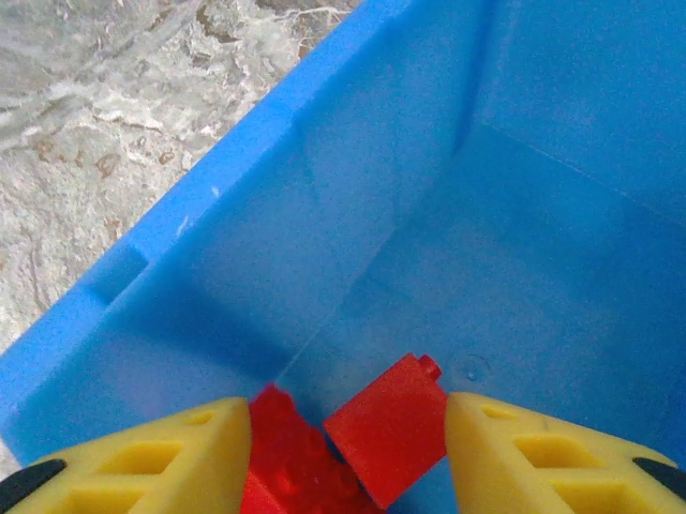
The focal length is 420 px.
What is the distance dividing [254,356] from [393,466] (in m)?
0.057

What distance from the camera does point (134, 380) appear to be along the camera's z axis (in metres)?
0.093

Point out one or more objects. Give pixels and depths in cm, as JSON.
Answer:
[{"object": "bin", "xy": [214, 289], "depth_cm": 10.0}]

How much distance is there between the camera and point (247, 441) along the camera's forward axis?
92 mm

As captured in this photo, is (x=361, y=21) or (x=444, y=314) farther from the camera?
(x=444, y=314)

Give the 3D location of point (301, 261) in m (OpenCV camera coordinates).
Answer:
(-0.014, 0.001, 0.133)

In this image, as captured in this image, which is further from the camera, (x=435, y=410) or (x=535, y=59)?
(x=535, y=59)

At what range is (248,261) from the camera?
0.349 ft

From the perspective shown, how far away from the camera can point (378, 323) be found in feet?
0.598

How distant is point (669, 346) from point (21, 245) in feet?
1.005

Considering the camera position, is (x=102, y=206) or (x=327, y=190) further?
(x=102, y=206)

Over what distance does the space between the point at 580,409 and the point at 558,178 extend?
0.103m

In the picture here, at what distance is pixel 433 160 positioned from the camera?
0.188 m

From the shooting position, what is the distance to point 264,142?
3.50 inches

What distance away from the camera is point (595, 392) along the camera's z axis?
16.3 centimetres

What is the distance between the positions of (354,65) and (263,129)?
1.09 inches

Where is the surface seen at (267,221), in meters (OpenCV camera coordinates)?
(-0.019, -0.009, 0.104)

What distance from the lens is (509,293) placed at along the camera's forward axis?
0.592 ft
